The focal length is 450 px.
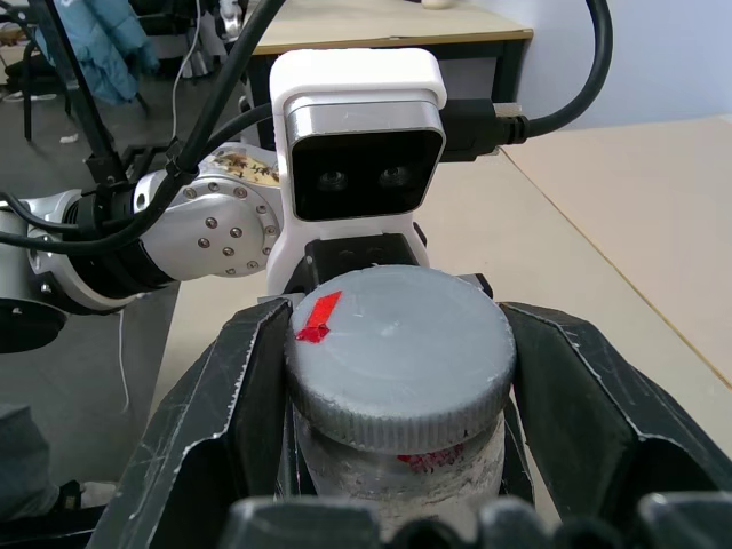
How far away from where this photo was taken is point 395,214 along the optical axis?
5.93 inches

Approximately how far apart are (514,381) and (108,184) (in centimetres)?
21.2

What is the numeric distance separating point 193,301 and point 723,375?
15.74 inches

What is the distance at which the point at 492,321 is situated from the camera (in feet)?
0.313

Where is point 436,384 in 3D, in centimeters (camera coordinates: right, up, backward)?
(1.4, -2.0, -8.3)

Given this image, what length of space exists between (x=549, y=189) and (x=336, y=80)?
466 millimetres

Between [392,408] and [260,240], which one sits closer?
[392,408]

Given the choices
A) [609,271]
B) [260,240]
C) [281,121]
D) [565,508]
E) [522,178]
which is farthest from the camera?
[522,178]

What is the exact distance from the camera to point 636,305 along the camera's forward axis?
36.4cm

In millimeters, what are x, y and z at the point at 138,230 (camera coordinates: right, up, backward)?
(-92, 19, -189)

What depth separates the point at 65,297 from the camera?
0.234 metres

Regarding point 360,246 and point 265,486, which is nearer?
point 265,486

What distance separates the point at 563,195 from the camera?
50.8cm

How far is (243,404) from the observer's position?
0.210ft

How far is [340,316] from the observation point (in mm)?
98

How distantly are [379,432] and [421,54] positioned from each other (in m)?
0.101

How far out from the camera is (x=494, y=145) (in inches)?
5.65
